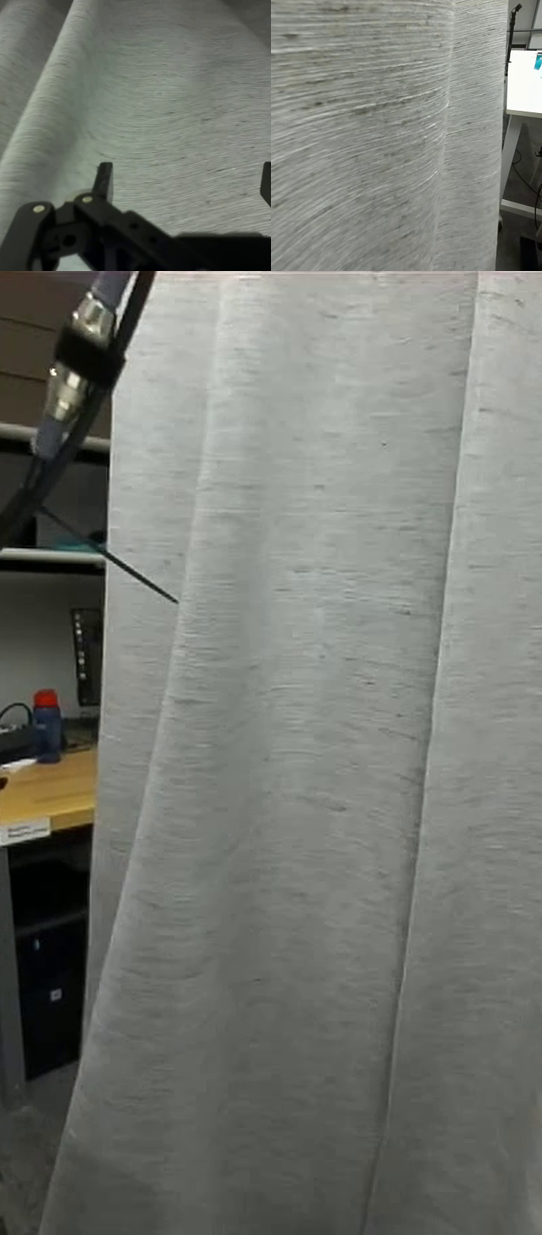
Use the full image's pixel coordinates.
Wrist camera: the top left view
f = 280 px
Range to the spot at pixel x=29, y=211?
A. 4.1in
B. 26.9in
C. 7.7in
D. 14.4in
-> A. 4.1in
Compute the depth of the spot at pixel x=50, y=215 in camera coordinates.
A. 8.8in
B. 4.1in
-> B. 4.1in
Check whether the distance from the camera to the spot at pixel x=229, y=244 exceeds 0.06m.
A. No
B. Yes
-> B. Yes
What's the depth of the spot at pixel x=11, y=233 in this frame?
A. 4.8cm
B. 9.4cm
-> B. 9.4cm
